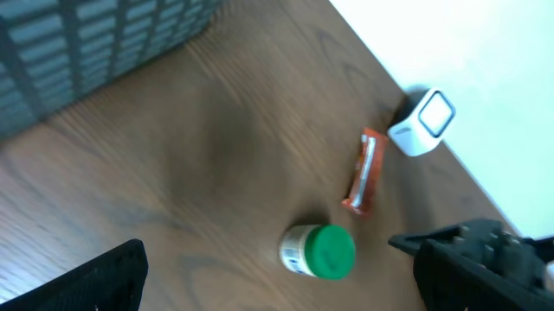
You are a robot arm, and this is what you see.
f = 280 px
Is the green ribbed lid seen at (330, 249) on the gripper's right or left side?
Right.

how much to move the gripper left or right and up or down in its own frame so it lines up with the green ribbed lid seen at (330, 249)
Right: 2.5 in, down: 7.3 in.

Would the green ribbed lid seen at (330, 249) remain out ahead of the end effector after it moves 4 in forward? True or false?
True.

